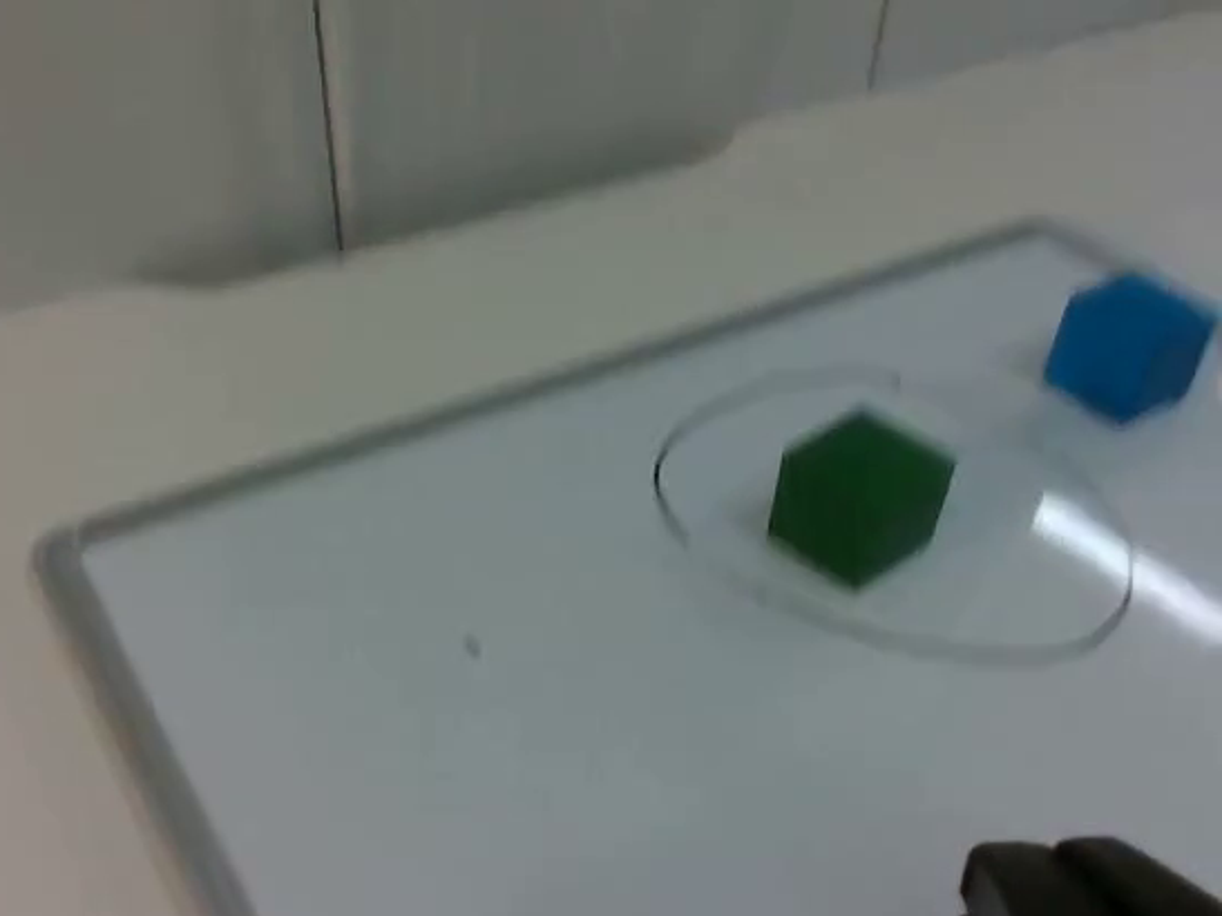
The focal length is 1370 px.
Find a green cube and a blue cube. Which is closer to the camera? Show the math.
Green cube: pixel (863, 499), depth ≈ 53.7 cm
Blue cube: pixel (1127, 345), depth ≈ 63.6 cm
Comparison: 53.7 < 63.6
Answer: green cube
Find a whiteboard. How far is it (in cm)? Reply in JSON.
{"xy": [530, 807], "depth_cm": 48.3}
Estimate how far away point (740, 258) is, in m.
0.779
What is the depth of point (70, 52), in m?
0.670
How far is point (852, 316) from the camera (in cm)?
72.7
